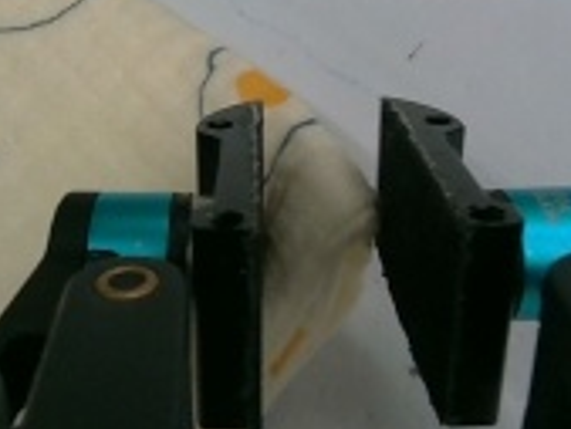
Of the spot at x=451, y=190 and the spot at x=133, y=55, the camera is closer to the spot at x=451, y=190.
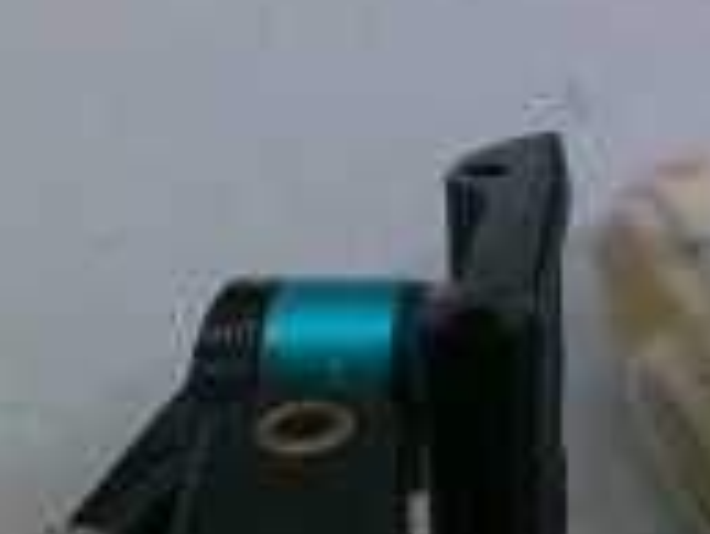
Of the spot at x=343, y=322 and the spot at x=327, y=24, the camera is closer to the spot at x=343, y=322.
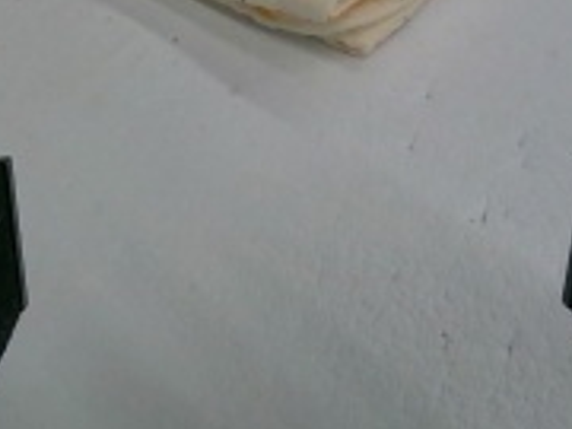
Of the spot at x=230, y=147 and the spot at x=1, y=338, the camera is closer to the spot at x=1, y=338.
